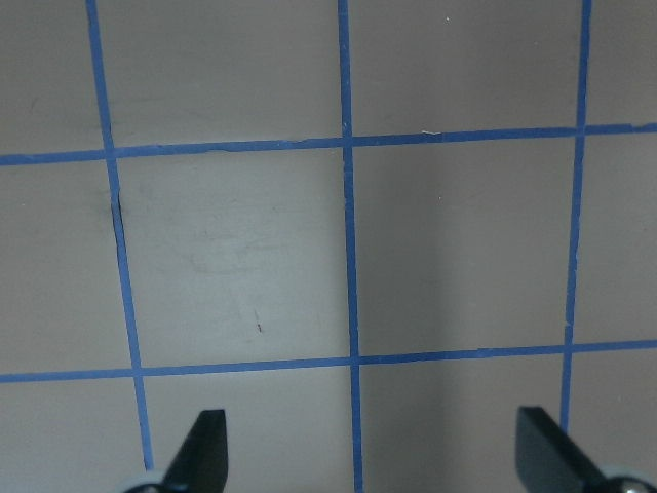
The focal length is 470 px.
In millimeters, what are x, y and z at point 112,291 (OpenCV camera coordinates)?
(-235, 49, 506)

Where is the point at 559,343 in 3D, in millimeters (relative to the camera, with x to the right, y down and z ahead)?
(254, 110, 531)

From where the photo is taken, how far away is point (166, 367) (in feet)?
1.719

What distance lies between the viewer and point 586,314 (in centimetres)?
52.5

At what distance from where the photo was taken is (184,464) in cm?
11.4

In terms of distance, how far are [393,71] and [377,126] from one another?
5.6 centimetres

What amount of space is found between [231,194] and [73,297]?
0.669 ft

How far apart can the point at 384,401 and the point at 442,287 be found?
0.147 metres

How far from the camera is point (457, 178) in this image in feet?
1.619

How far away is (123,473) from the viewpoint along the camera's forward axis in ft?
1.797

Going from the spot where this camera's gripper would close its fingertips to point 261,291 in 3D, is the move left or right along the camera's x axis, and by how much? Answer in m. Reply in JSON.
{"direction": "left", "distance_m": 0.089}

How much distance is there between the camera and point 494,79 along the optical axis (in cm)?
47.6

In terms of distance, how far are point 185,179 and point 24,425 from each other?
33.9 centimetres

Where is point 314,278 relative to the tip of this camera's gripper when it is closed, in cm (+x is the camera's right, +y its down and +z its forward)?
(-3.2, -2.3, 34.9)

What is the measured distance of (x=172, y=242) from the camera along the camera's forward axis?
1.635ft

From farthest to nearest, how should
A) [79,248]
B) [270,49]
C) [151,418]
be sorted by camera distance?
[151,418] → [79,248] → [270,49]

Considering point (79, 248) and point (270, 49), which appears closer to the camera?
point (270, 49)

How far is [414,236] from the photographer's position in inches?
19.84

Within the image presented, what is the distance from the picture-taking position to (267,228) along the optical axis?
49.8 cm

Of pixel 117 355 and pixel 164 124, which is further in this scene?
pixel 117 355

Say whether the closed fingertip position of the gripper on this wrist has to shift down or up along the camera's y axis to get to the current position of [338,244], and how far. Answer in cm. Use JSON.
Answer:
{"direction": "up", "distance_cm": 5.9}

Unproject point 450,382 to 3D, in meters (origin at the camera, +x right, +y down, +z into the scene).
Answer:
(0.132, 0.155, 0.536)

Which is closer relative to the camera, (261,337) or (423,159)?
(423,159)

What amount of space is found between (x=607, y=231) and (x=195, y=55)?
0.463 m

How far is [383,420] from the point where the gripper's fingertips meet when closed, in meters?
0.411

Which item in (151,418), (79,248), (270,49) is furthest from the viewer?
(151,418)

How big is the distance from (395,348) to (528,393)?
163 millimetres
